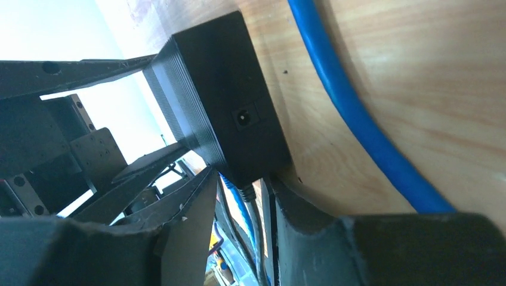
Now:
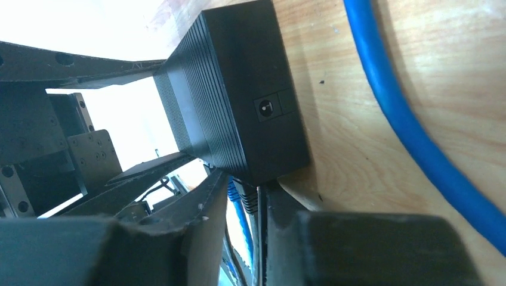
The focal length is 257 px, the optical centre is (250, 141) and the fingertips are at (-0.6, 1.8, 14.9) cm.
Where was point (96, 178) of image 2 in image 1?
[103, 175]
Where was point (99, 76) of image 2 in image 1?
[88, 80]
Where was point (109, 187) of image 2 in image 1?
[114, 185]
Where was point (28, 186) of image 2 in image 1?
[40, 190]
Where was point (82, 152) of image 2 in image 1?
[86, 153]
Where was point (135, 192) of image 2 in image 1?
[139, 187]
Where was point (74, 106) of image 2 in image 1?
[71, 108]
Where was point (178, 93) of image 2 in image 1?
[167, 93]
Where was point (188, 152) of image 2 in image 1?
[184, 144]
